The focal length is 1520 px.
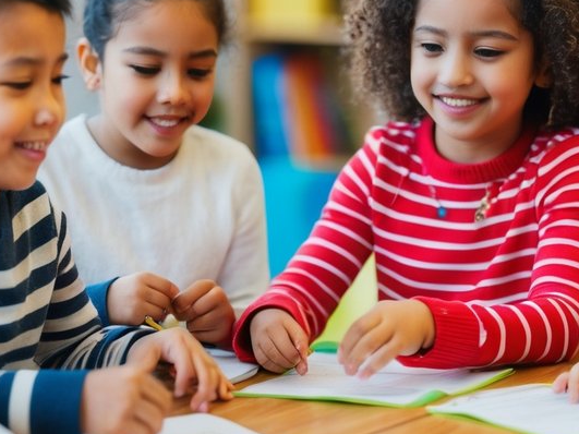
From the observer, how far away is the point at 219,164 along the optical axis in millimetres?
2288

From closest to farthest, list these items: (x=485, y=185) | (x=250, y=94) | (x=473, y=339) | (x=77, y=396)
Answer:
(x=77, y=396) < (x=473, y=339) < (x=485, y=185) < (x=250, y=94)

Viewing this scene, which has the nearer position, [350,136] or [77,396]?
[77,396]

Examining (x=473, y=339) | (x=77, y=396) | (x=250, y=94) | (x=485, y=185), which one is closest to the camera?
(x=77, y=396)

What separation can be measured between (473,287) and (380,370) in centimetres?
35

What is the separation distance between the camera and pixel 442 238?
2056 millimetres

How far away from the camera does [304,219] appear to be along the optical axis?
11.9 feet

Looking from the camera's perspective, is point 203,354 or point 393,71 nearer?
point 203,354

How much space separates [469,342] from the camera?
1.70 m

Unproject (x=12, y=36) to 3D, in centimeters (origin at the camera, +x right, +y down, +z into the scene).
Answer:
(-28, -18, 155)

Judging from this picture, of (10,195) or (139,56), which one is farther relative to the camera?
(139,56)

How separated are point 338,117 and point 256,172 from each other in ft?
8.27

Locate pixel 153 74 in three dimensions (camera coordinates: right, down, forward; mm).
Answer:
(-190, -199, 2138)

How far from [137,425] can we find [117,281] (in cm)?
50

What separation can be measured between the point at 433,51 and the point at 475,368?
1.64 feet

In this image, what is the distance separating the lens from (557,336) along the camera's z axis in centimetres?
176

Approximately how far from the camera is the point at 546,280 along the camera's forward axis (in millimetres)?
1856

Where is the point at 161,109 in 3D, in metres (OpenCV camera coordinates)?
(-0.18, -0.15, 2.13)

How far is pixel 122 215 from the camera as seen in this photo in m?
2.21

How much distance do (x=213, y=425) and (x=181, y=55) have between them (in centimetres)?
77

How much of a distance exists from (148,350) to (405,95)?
0.74 m

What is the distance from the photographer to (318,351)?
1937 mm

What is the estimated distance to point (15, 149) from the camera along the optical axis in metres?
1.56
